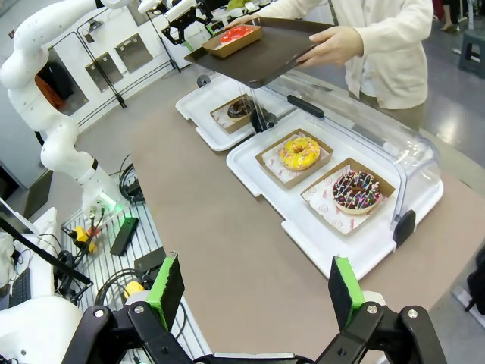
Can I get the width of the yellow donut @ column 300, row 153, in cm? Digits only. 9.3
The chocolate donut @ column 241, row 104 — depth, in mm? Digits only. 856
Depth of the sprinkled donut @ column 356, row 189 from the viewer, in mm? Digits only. 493
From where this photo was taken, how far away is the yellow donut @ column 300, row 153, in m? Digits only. 0.614
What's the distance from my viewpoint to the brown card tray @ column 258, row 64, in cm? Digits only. 55.9
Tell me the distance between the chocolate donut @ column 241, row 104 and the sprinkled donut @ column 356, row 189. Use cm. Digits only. 50.5
